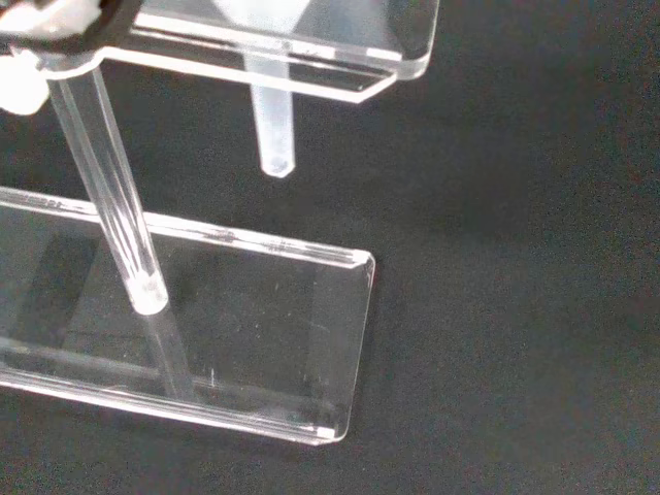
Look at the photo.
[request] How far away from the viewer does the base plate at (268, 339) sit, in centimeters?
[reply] 29 cm
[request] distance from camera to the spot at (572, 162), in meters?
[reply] 0.37 m
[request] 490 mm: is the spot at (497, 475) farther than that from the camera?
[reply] nope
